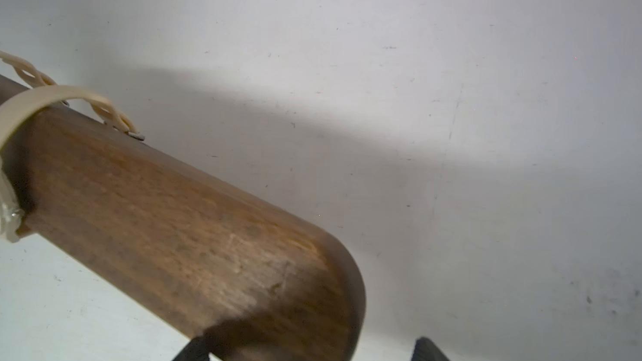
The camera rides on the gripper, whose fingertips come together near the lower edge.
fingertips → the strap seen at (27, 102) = 14.5 centimetres.
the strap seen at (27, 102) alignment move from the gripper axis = 11.6 centimetres left, 6.4 centimetres up.
